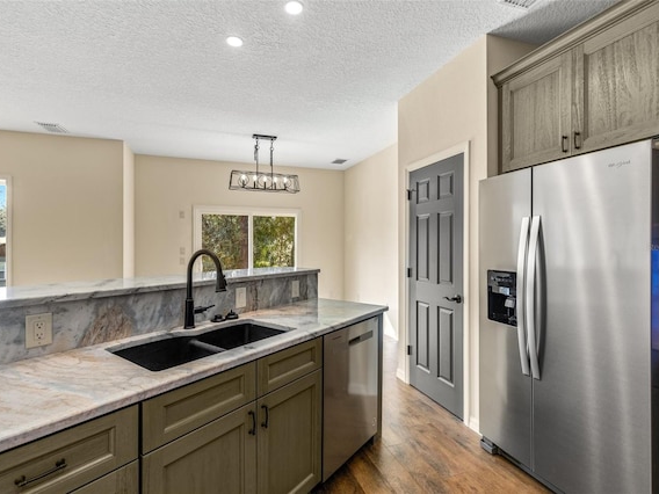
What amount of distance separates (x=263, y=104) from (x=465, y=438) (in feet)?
11.2

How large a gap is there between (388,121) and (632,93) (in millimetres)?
2613

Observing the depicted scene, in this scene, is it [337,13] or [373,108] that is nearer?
[337,13]

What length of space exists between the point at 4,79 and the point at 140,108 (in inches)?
42.4

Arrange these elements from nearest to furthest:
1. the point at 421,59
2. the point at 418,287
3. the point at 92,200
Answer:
the point at 421,59, the point at 418,287, the point at 92,200

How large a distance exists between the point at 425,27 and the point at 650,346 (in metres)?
2.16

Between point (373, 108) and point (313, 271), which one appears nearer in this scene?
point (313, 271)

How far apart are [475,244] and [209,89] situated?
2.67m

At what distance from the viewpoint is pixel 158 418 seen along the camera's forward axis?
1.13 metres

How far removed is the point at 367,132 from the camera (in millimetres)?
4591

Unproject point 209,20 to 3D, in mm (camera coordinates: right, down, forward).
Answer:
(-768, -1446, 2266)

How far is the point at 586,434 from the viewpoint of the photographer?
5.80 feet

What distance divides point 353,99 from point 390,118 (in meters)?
0.71

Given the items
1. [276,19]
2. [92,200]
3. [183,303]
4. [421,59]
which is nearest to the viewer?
[183,303]

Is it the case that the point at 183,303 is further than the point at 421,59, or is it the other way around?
the point at 421,59

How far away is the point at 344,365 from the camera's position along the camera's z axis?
2.03 metres

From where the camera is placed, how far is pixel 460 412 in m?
2.77

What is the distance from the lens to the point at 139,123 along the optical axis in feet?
13.5

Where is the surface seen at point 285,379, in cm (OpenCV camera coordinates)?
(-20, 61, 164)

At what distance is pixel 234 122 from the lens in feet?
13.7

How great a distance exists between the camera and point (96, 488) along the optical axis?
0.98m

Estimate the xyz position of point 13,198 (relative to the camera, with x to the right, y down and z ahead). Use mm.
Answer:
(-3849, -586, 4237)

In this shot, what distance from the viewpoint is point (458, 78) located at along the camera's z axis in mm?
2780
